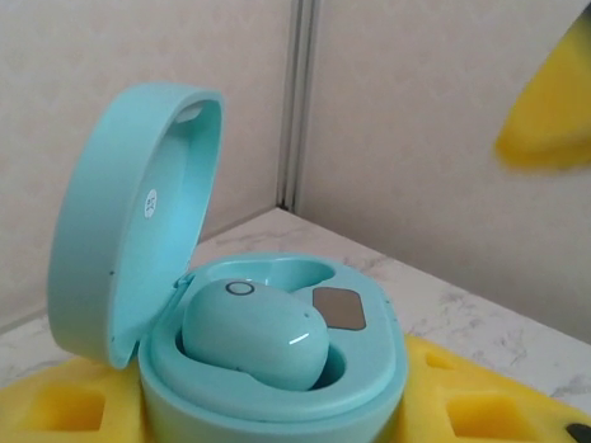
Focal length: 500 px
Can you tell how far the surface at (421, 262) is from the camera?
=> 84.5 centimetres.
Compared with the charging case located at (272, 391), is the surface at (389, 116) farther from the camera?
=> Yep.
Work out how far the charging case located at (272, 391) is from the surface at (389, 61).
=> 77.1 centimetres.
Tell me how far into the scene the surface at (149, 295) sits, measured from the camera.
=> 8.1 centimetres.
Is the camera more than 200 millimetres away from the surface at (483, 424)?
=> Nope.
